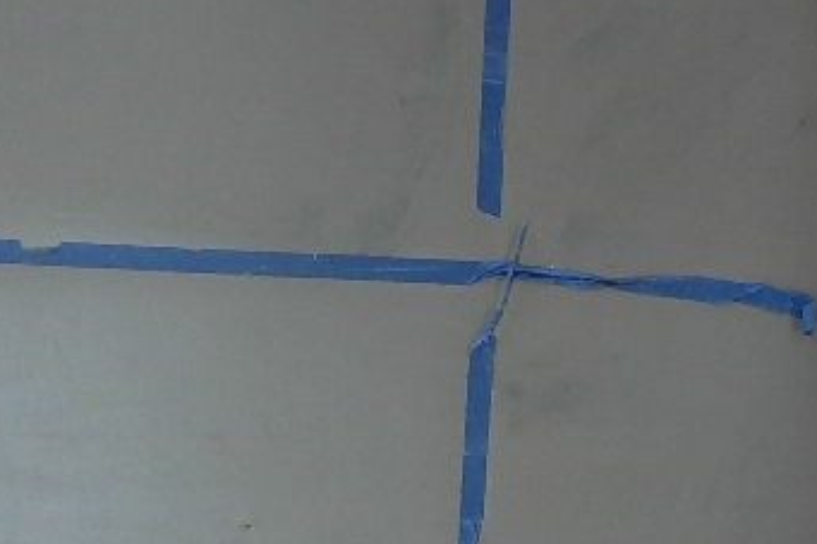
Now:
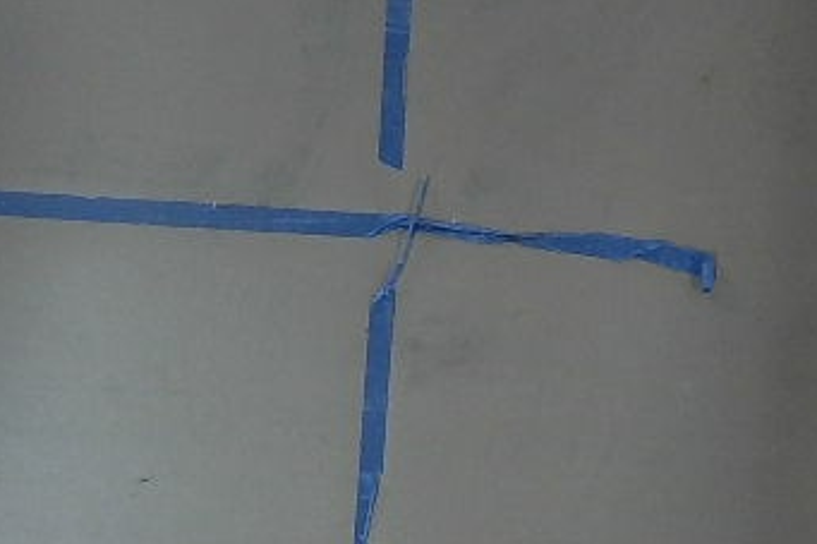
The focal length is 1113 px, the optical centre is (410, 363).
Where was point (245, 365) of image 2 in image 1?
[347, 412]
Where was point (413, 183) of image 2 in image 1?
[511, 230]
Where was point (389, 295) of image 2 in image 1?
[489, 342]
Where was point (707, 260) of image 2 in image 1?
[809, 302]
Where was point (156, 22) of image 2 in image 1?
[260, 79]
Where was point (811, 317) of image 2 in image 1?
out of view
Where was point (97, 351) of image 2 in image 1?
[202, 399]
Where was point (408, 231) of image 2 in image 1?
[507, 277]
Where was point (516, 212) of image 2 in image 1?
[614, 257]
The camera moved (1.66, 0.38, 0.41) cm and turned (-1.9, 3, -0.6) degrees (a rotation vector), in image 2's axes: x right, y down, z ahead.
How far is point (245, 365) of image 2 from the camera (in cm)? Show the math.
In image 1: (347, 412)
Lens distortion: small
Corrected for the turn = (347, 412) rotated by (1.9, -3, 0.6) degrees = (288, 374)
Parallax in x = 288 - 245 = 43 px
Pixels from centre = 288 - 410 = -122 px
Depth = (focal length · move right - pixels from centre · move ahead) / parallax = (1113 · 1.66 - (-122) · 0.41) / 43 = (1847.58 - (-50.02)) / 43 = 1897.6 / 43 = 44.1 cm
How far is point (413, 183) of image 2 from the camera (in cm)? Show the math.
In image 1: (511, 230)
Lens distortion: small
Corrected for the turn = (511, 230) rotated by (1.9, -3, 0.6) degrees = (454, 194)
Parallax in x = 454 - 413 = 41 px
Pixels from centre = 454 - 410 = 44 px
Depth = (focal length · move right - pixels from centre · move ahead) / parallax = (1113 · 1.66 - 44 · 0.41) / 41 = (1847.58 - 18.04) / 41 = 1829.54 / 41 = 44.6 cm
